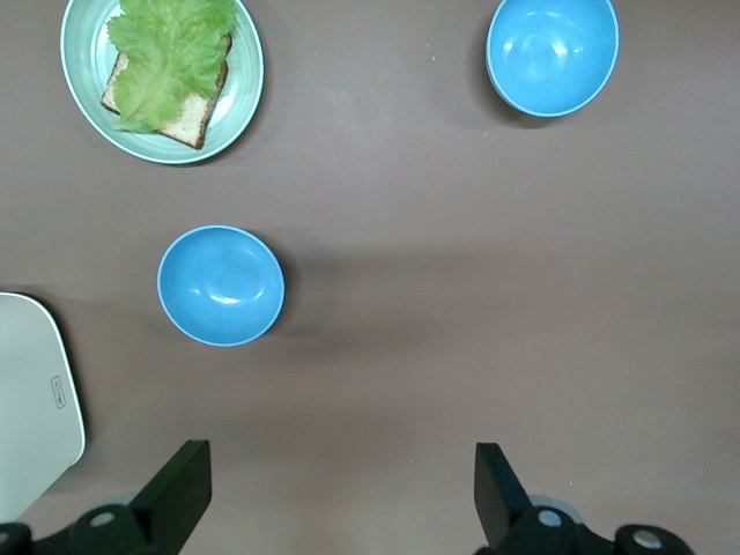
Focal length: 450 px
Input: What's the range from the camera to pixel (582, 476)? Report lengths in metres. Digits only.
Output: 0.621
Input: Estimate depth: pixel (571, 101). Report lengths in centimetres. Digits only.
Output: 47.3
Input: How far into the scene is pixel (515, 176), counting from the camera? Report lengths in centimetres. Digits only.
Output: 52.1
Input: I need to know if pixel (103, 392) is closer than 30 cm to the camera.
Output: No
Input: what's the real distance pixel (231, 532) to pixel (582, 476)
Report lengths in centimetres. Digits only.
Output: 49.4
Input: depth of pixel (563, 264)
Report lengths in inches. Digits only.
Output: 21.6
